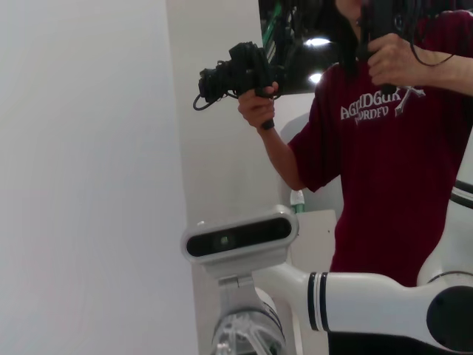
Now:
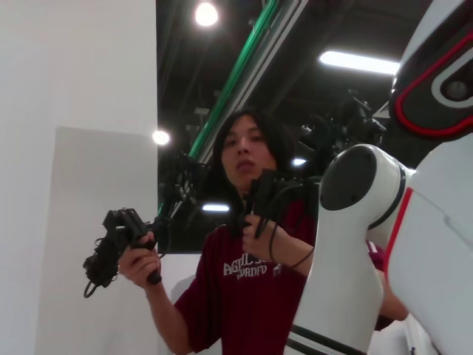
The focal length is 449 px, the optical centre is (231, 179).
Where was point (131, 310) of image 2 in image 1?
[247, 155]
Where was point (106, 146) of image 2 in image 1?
out of view
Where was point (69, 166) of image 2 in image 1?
[170, 19]
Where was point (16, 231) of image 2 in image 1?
[148, 97]
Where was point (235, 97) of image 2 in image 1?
out of view
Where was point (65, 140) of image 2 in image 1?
out of view
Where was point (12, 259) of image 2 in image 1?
[150, 123]
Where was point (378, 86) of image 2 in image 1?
out of view
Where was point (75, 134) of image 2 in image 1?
out of view
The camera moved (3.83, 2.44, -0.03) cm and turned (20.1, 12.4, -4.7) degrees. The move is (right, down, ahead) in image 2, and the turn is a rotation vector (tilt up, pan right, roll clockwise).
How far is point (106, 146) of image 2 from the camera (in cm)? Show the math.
In image 1: out of view, so can't triangulate
Depth ≈ 178.0 cm
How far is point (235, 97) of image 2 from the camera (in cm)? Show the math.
In image 1: out of view, so can't triangulate
Depth ≈ 421.3 cm
